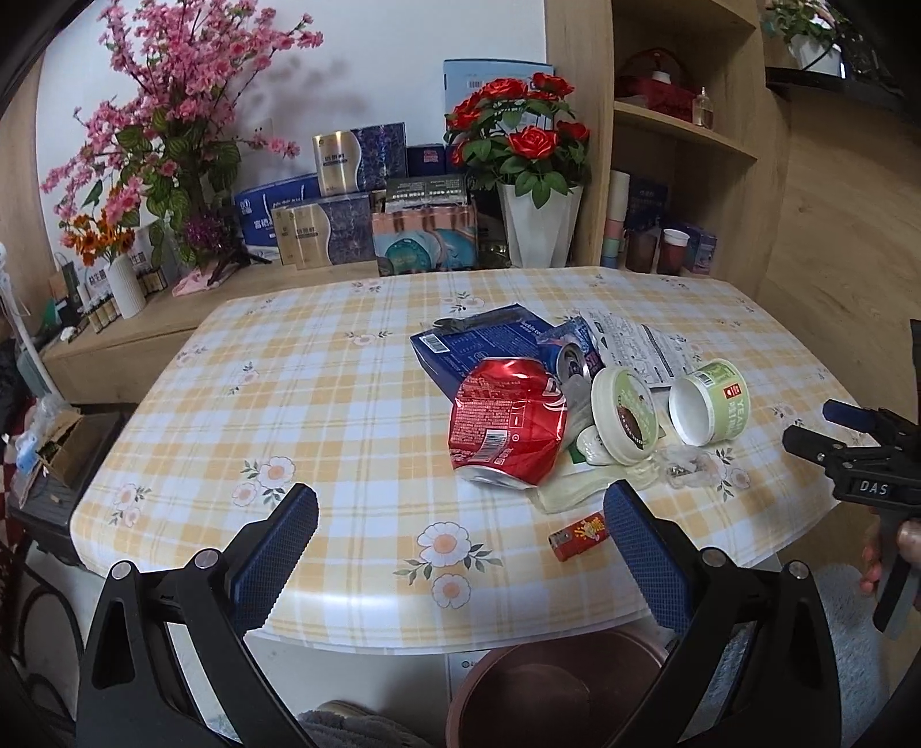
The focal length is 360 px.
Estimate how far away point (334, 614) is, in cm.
20.3
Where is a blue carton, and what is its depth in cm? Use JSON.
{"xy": [449, 357], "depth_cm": 35.8}
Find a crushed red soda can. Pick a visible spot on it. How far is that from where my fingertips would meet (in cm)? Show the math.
Where the fingertips would meet: pixel (457, 475), depth ≈ 13.1 cm
Crushed red soda can: pixel (506, 427), depth ≈ 27.4 cm
Forward = object depth - fingertip depth = 27.4 - 13.1 = 14.3 cm
Right of the fingertips ≈ 3.8 cm
Down from the fingertips ≈ 0.0 cm
Total distance = √(forward² + right² + down²) = √(14.3² + 3.8² + 0.0²) = 14.8 cm
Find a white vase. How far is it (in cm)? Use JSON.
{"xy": [539, 235], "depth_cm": 63.8}
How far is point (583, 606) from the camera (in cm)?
20.6
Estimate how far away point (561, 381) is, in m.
0.317
